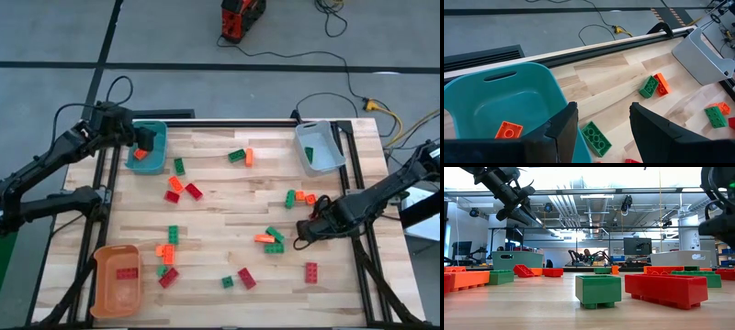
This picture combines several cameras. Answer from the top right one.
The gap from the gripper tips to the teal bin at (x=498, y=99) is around 23.6 centimeters.
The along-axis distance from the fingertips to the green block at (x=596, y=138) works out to 13.8 centimeters.
